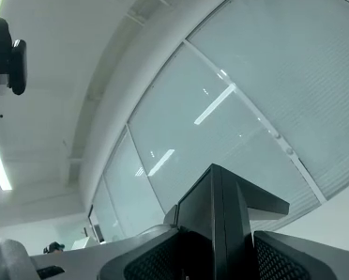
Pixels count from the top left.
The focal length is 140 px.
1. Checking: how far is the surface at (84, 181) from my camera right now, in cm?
~301.9 cm
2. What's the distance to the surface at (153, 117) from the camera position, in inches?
~53.2 in
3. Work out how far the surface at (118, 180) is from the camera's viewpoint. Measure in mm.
~1773 mm
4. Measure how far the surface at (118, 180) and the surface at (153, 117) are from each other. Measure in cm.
~96.6 cm
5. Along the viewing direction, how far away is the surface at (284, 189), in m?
~0.554 m
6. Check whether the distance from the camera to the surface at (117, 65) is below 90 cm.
no
